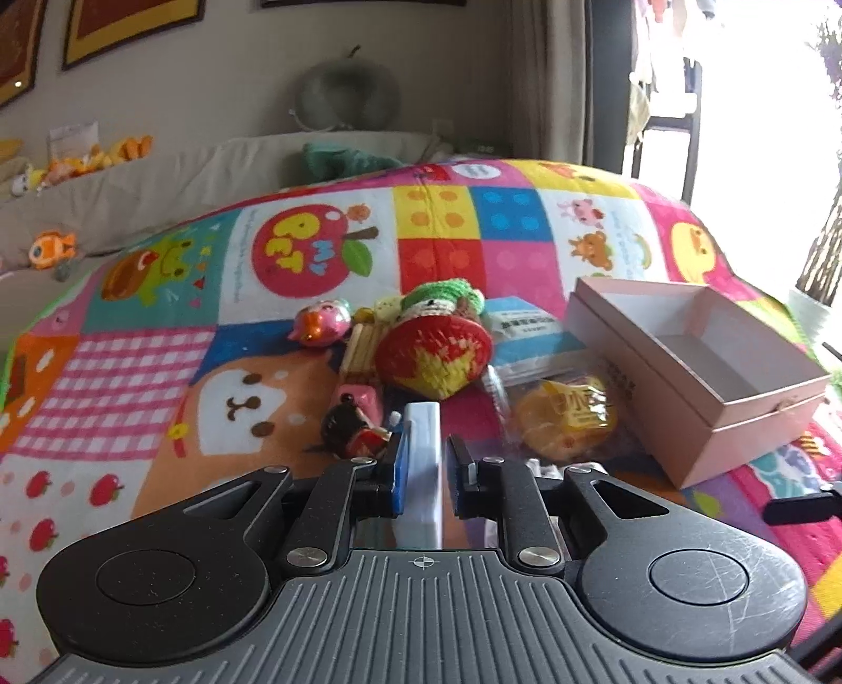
Query: To drag the yellow snack packet @ <568, 414> away from the red woven toy @ <431, 352>, should I pull it rightward in the picture?
A: no
B: yes
Result: B
Query: If a bug swapped left and right in a detector, which object would it wrongly call the right one, the red woven toy @ <431, 352> or the yellow snack packet @ <568, 414>?
A: the yellow snack packet
B: the red woven toy
Result: B
